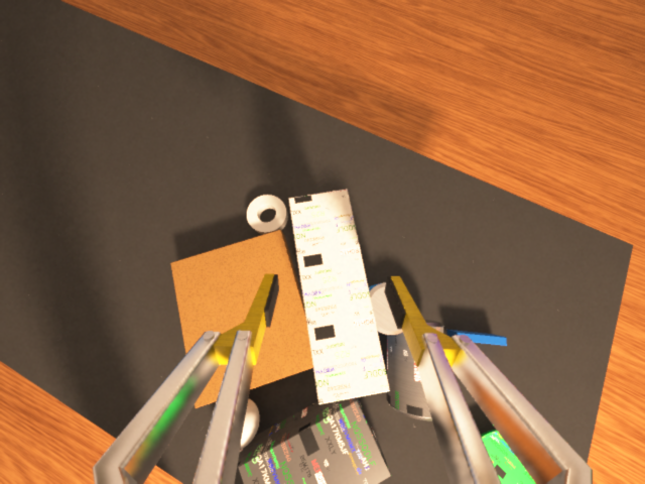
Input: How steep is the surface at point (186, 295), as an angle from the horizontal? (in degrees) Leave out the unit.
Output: 0
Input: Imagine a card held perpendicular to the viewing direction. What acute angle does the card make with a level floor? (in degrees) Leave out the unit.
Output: 13
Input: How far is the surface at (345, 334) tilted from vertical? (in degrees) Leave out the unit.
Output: 90
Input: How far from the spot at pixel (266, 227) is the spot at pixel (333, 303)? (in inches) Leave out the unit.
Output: 9.4
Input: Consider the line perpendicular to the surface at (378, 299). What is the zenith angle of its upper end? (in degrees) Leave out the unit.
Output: 0
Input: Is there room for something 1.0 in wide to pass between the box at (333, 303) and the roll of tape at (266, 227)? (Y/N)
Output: Y
